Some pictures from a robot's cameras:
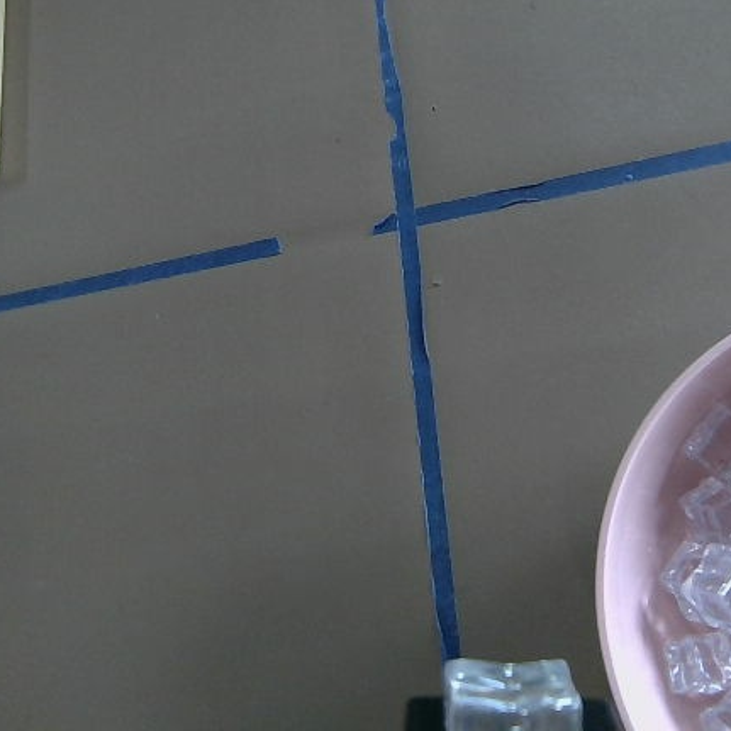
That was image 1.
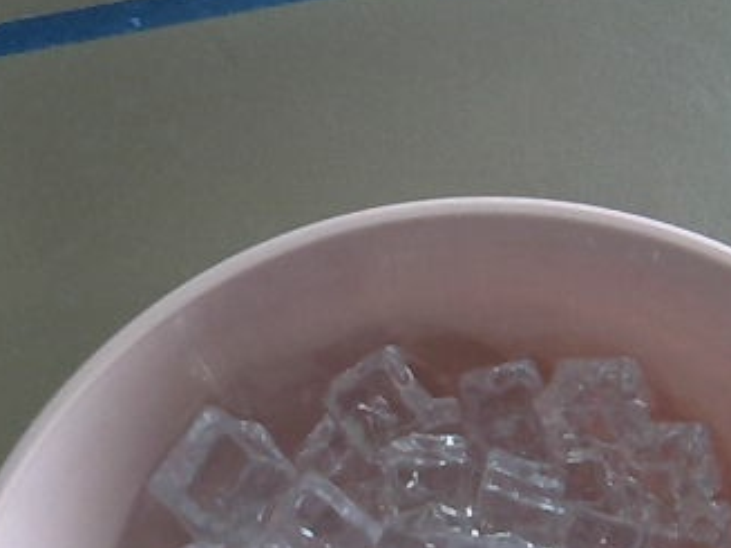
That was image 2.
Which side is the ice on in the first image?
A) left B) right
B) right
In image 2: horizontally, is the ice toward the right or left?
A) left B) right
A) left
